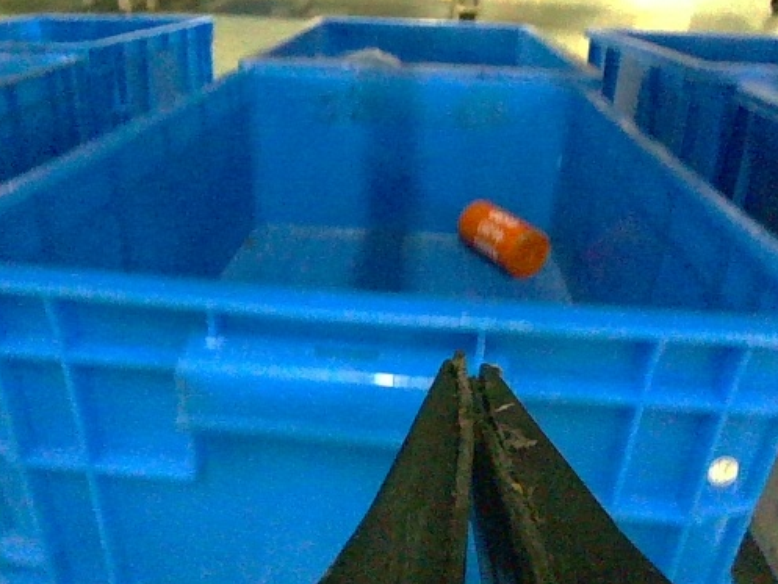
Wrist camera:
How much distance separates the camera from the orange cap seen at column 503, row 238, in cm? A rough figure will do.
Its depth is about 55 centimetres.
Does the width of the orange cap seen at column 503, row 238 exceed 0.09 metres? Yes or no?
No.
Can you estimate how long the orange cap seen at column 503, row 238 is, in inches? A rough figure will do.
around 3 inches
